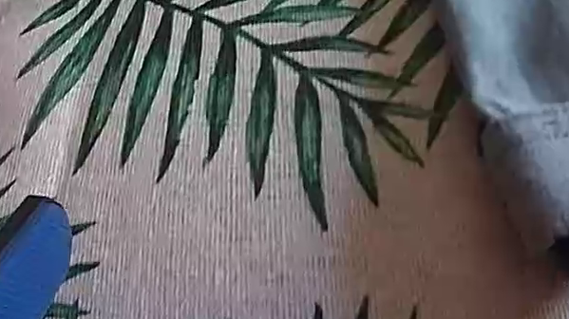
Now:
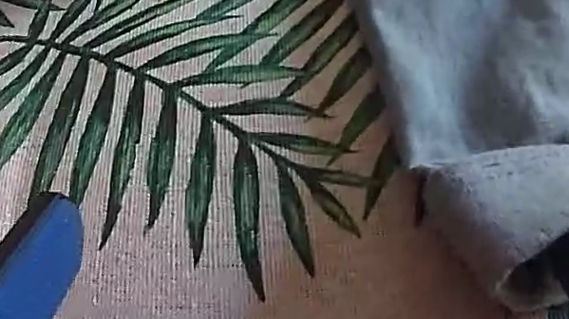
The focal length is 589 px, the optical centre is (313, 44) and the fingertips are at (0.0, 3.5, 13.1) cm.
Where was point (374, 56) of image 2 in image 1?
out of view
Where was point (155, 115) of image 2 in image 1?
[213, 52]
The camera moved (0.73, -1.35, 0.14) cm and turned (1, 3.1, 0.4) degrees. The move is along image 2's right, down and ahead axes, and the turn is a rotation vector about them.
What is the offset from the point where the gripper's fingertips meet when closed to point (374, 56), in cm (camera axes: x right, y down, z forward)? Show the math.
Match in image 1: out of view, so can't triangulate
Depth by eye ≈ 14.8 cm
Right of the camera = (x - centre x) × depth / focal length = (374 - 313) × 14.8 / 589 = 1.5 cm
Down from the camera = (y - centre y) × depth / focal length = (56 - 44) × 14.8 / 589 = 0.3 cm
Offset = (right, down, depth) - fingertips = (1.5, 0.3, 14.8) - (0.0, 3.5, 13.1) = (1.5, -3.2, 1.7) cm
Is that point where the fingertips would close? no
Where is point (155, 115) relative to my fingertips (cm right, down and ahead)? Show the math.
Match in image 1: (213, 52)
Lens distortion: small
Without the rotation = (213, 52) rotated by (-1, -3.1, -0.4) degrees = (180, 63)
Shift in y = 63 - 115 = -52 px
Pixels from centre = 63 - 44 = 19 px
Depth = (focal length × move down - pixels from centre × move ahead) / shift = (589 × (-1.35) - 19 × 0.14) / (-52) = (-795.15 - 2.66) / (-52) = -797.81 / (-52) = 15.3 cm
Right of the camera = (x - centre x) × depth / focal length = (155 - 313) × 15.3 / 589 = -4.1 cm
Down from the camera = (y - centre y) × depth / focal length = (115 - 44) × 15.3 / 589 = 1.8 cm
Offset = (right, down, depth) - fingertips = (-4.1, 1.8, 15.3) - (0.0, 3.5, 13.1) = (-4.1, -1.7, 2.2) cm
Is that point where the fingertips would close? no
